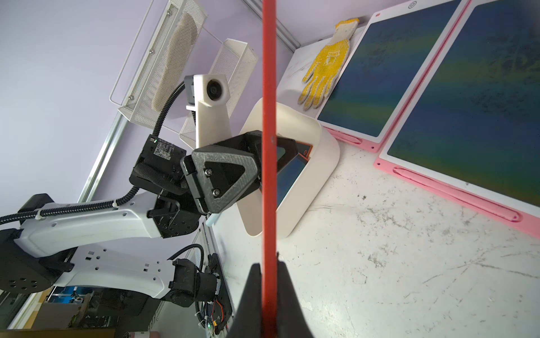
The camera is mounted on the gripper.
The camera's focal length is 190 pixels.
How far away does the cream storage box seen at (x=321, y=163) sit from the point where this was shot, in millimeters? 345 mm
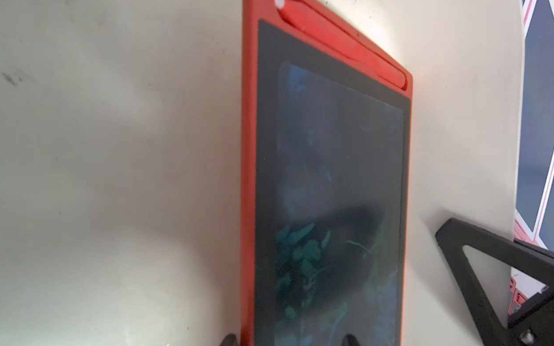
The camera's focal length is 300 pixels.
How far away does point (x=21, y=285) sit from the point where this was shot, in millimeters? 108 mm
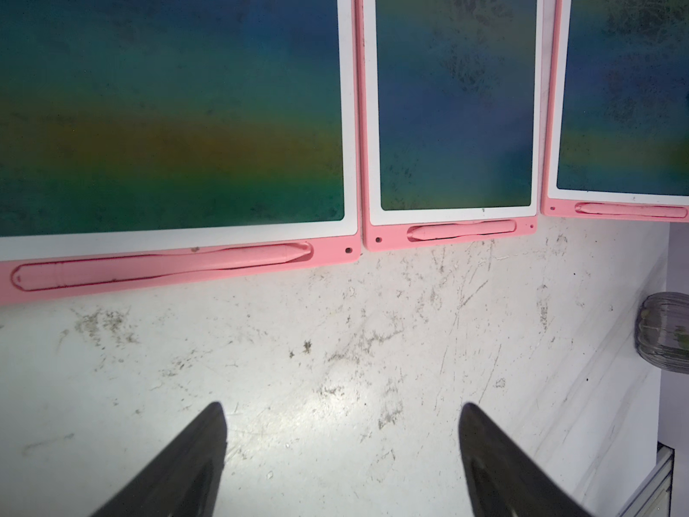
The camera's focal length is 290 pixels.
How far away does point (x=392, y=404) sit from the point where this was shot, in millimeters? 212 mm
